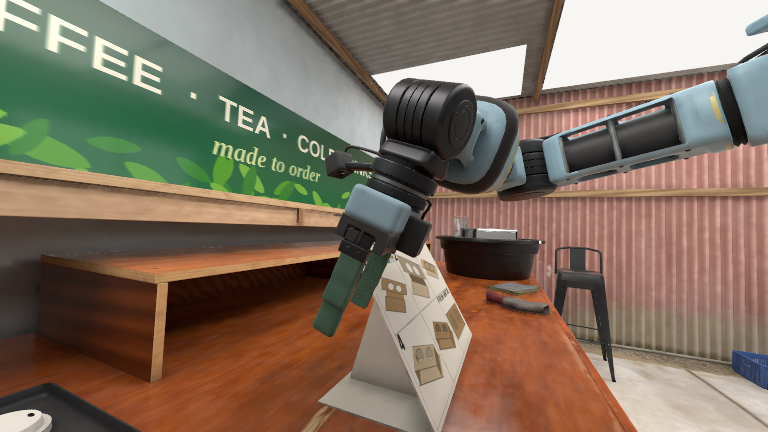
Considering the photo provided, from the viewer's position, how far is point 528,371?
57.7 centimetres

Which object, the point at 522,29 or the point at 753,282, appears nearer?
the point at 522,29

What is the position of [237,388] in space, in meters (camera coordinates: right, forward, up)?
(-0.249, 0.480, -0.294)

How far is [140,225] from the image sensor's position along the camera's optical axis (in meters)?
0.888

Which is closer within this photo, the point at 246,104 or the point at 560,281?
the point at 246,104

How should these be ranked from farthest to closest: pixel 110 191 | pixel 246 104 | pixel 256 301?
pixel 246 104, pixel 256 301, pixel 110 191

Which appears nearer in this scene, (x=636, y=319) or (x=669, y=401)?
(x=669, y=401)

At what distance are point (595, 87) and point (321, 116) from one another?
2.841 meters

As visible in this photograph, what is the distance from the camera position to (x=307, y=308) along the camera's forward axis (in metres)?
0.956

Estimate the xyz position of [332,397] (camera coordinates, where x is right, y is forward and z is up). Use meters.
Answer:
(-0.084, 0.459, -0.296)

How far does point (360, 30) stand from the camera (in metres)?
2.205

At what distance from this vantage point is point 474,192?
333mm

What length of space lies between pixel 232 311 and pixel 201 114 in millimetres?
776

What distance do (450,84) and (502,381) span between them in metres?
0.544

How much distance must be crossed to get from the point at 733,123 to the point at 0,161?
995 mm

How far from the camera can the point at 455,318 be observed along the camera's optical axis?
703 mm

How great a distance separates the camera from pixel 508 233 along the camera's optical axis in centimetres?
176.5

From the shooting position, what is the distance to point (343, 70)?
8.772 feet

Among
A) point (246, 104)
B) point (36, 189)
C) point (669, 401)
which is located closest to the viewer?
point (36, 189)

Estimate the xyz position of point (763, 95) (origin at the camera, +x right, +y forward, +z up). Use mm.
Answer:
(397, 295, 126)

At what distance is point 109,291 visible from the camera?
0.550 meters

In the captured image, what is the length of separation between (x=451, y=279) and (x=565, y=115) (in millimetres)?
2551

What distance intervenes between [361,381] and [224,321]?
505 mm
